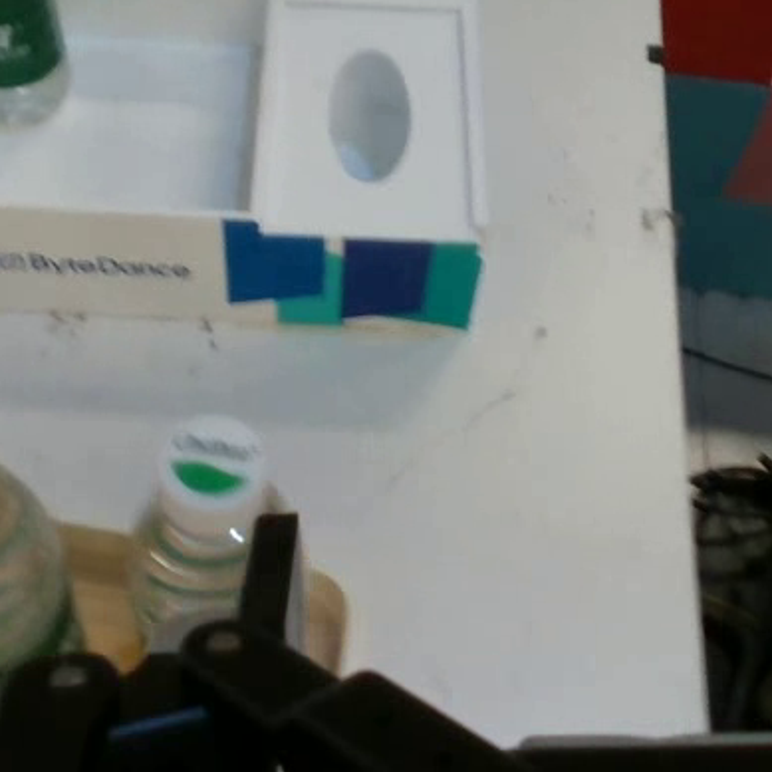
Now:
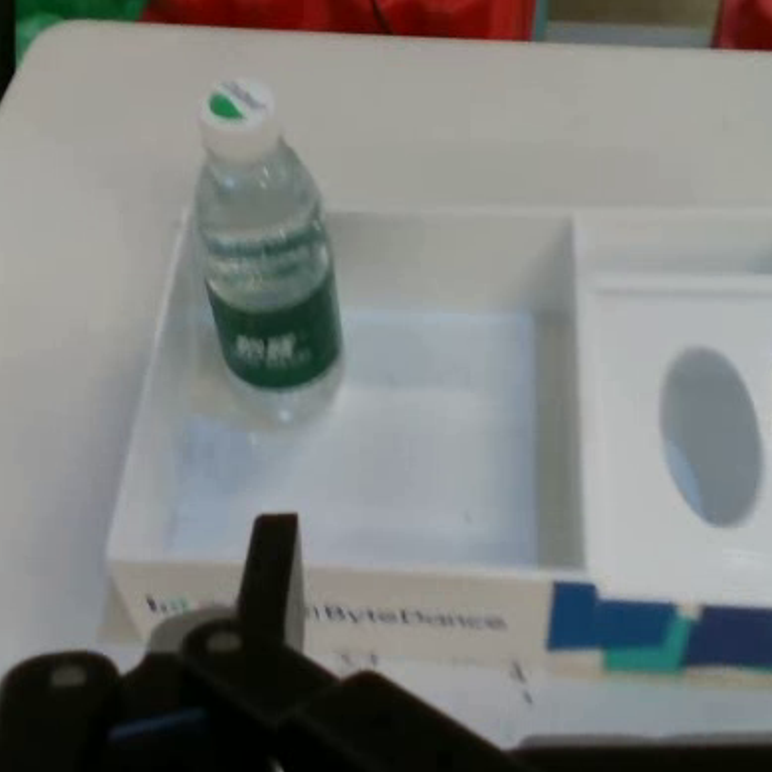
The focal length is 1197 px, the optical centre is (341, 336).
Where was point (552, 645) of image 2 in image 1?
[233, 297]
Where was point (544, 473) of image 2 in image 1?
[246, 173]
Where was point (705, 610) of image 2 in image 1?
[347, 244]
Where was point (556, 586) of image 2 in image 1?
[226, 225]
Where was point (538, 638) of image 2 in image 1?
[220, 289]
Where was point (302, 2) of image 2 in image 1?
out of view
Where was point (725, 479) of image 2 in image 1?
[381, 154]
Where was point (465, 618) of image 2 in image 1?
[155, 265]
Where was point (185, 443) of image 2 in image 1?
out of view
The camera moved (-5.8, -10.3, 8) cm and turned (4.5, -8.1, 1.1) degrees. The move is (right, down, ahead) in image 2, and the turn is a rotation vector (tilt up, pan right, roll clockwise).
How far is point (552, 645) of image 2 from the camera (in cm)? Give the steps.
In image 1: (233, 297)
Lens distortion: small
Corrected for the turn = (233, 297) rotated by (-4.5, 8.1, -1.1) degrees = (403, 392)
Disparity in y = 392 - 645 = -253 px
Pixels from centre = 392 - 336 = 56 px
Depth = (focal length · move down - pixels from centre · move ahead) / disparity = (1197 · (-10.3) - 56 · 8) / (-253) = (-12329.1 - 448) / (-253) = -12777.1 / (-253) = 50.5 cm
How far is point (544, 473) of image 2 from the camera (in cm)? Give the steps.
In image 1: (246, 173)
Lens distortion: small
Corrected for the turn = (246, 173) rotated by (-4.5, 8.1, -1.1) degrees = (413, 268)
Disparity in y = 268 - 473 = -205 px
Pixels from centre = 268 - 336 = -68 px
Depth = (focal length · move down - pixels from centre · move ahead) / disparity = (1197 · (-10.3) - (-68) · 8) / (-205) = (-12329.1 - (-544)) / (-205) = -11785.1 / (-205) = 57.5 cm
